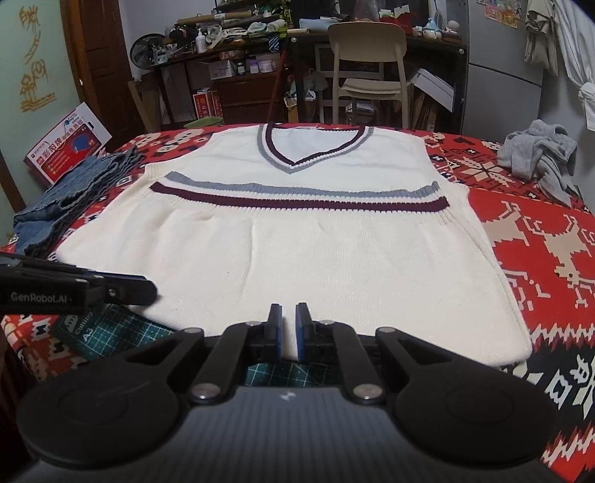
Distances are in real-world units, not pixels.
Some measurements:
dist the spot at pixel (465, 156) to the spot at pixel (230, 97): 1.715 m
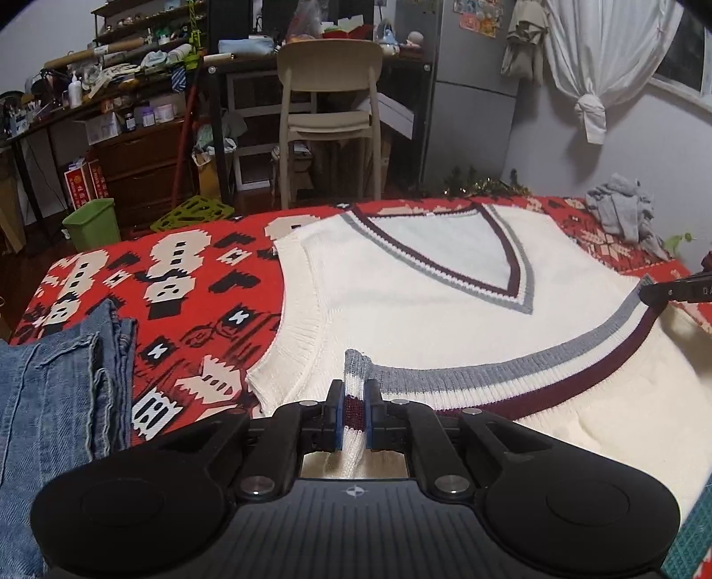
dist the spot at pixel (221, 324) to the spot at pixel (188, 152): 1.422 m
